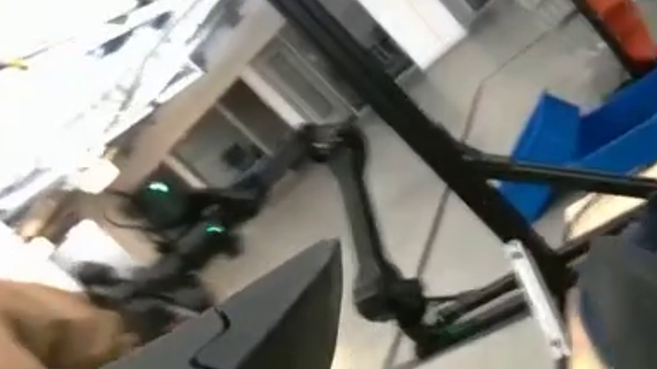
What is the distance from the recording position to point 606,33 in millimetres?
2383

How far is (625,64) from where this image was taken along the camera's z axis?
241.8 cm

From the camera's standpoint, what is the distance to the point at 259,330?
0.070 m

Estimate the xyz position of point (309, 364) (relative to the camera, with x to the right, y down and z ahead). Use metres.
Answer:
(-0.002, 0.027, 0.086)

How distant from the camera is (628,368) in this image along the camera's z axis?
0.085m

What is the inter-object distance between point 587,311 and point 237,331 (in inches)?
25.27

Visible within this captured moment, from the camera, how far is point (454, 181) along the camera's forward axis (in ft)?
2.238

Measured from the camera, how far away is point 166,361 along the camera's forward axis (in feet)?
0.212

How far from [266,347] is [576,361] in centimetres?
64.9

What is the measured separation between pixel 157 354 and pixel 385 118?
0.622 metres

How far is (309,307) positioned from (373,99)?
598 millimetres

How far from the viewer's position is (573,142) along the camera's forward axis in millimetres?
2424

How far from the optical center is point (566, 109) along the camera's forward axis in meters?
2.500

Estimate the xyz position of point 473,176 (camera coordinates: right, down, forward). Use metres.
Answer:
(0.180, -0.010, 0.674)

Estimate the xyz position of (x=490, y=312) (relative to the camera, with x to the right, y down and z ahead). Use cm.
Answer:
(24.1, 19.0, 80.7)

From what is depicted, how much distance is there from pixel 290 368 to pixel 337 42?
604mm

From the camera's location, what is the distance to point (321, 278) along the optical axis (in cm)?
8.9
